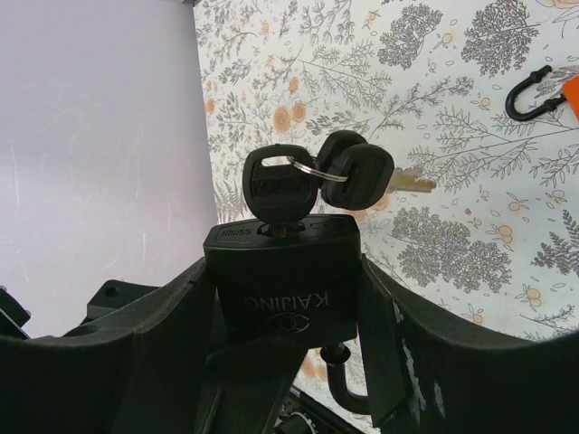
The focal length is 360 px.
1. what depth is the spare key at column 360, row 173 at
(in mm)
120 millimeters
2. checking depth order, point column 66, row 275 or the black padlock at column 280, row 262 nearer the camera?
The black padlock at column 280, row 262
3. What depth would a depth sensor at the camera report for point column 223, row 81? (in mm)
642 millimeters
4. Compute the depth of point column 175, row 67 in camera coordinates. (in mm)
721 millimeters
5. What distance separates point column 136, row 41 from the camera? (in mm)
671 millimeters
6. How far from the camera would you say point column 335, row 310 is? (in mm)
131 millimeters
